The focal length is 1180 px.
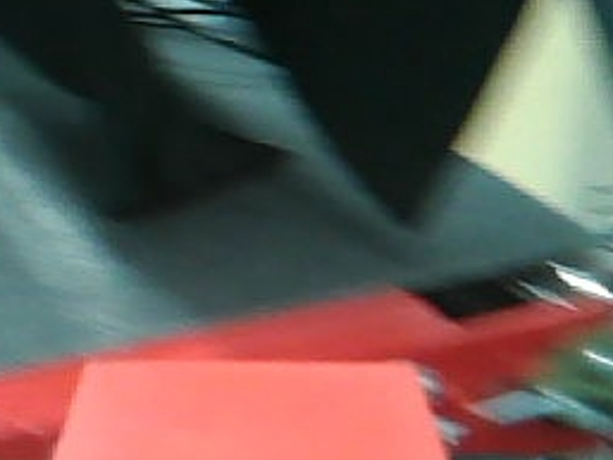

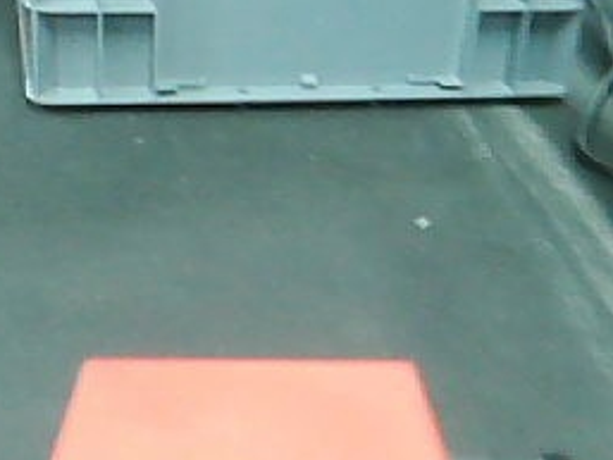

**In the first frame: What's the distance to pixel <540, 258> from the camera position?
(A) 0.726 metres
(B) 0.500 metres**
(A) 0.726 metres

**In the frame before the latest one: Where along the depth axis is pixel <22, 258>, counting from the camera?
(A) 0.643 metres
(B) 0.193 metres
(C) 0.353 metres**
(A) 0.643 metres

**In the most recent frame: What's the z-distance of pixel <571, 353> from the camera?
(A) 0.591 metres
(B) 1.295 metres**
(A) 0.591 metres

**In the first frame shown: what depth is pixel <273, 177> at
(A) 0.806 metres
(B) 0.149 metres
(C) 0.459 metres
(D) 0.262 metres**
(A) 0.806 metres

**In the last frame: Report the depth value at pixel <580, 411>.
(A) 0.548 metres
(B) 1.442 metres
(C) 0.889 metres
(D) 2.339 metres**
(A) 0.548 metres

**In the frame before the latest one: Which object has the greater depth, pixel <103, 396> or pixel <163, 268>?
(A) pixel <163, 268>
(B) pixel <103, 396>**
(A) pixel <163, 268>

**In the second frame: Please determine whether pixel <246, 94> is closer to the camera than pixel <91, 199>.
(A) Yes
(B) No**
(B) No

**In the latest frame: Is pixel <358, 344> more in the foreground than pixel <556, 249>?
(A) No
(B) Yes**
(B) Yes

